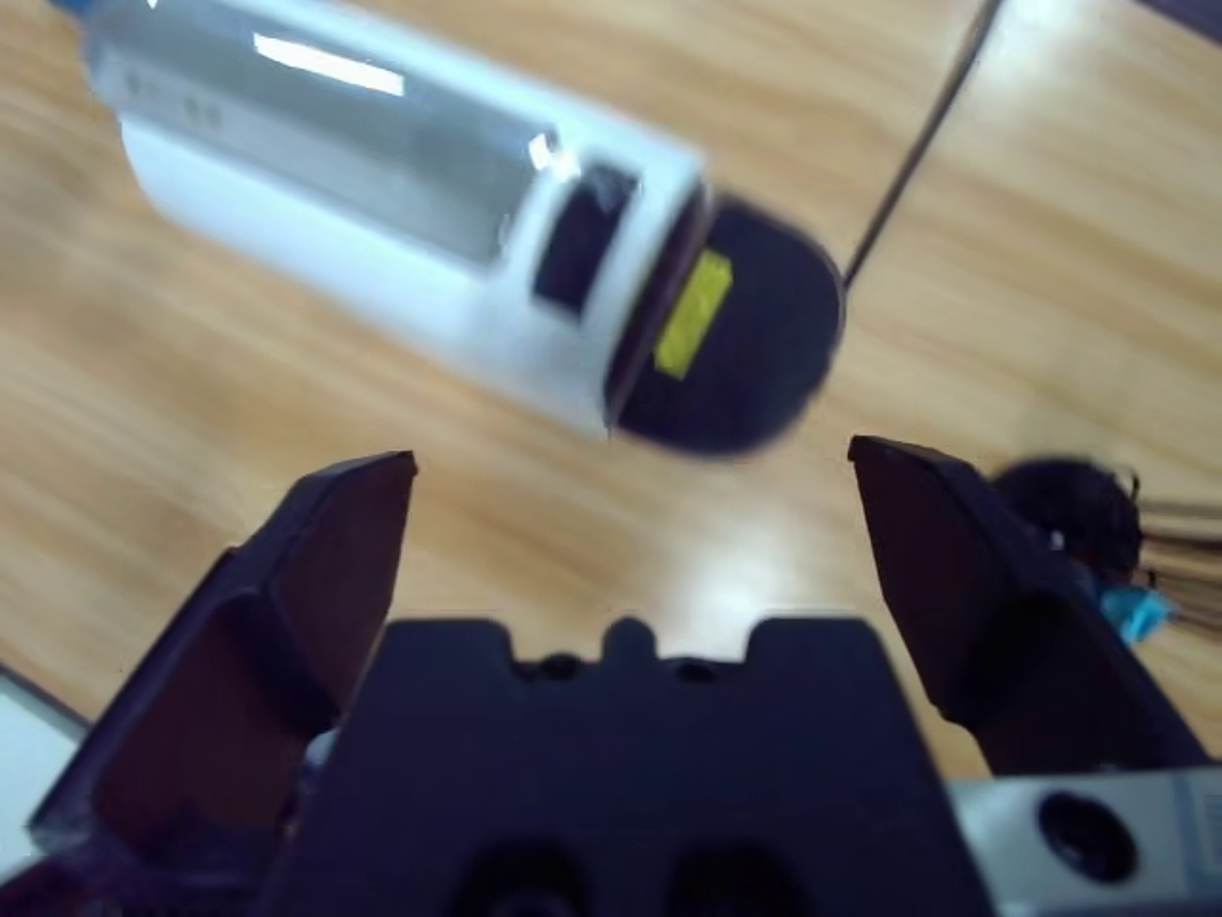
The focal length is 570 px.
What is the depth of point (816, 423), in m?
0.38
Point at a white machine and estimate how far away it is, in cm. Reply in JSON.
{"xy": [524, 230], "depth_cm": 17.2}
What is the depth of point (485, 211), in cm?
17.3
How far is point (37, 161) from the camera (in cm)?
41.8
